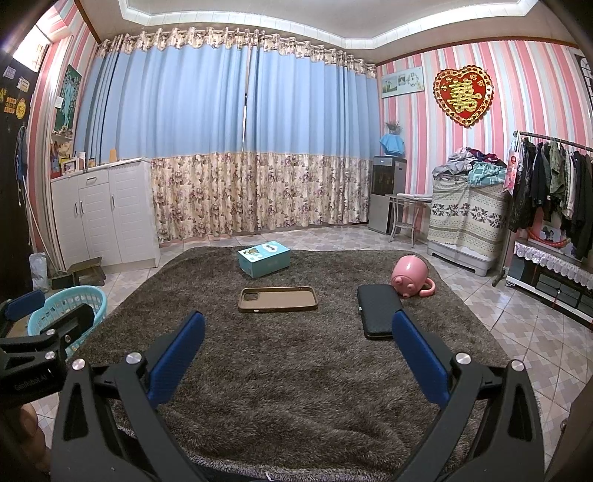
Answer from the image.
Q: Pulling the pink toy pig toward the side edge of the photo it's farthest from: right or left?
(1) right (2) left
A: (2)
Q: If the robot shifts sideways to the camera's left, does it go toward or away from the pink toy pig?
(1) toward (2) away from
A: (2)
